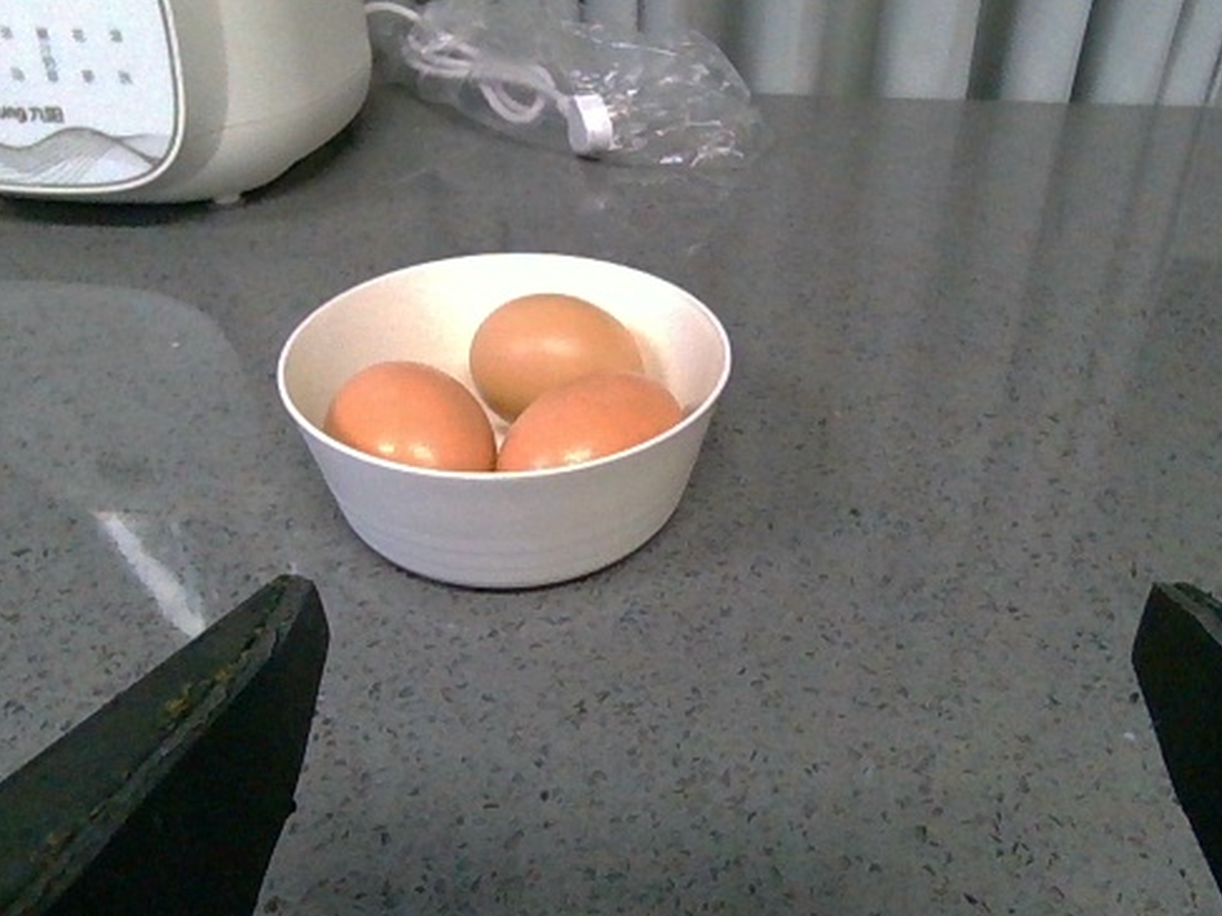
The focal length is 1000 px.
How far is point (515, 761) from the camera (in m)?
0.209
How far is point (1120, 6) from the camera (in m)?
0.652
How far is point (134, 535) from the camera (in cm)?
26.9
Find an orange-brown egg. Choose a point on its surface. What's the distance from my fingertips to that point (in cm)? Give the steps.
Where the fingertips would meet: pixel (710, 608), depth ≈ 10.0 cm
Orange-brown egg: pixel (397, 410), depth ≈ 24.7 cm
Ahead = object depth - fingertip depth = 24.7 - 10.0 = 14.7 cm
Right of the fingertips ≈ -6.6 cm
Down from the fingertips ≈ -1.6 cm
Straight-line distance = sqrt(ahead^2 + right^2 + down^2) = sqrt(14.7^2 + (-6.6)^2 + (-1.6)^2) = 16.2 cm
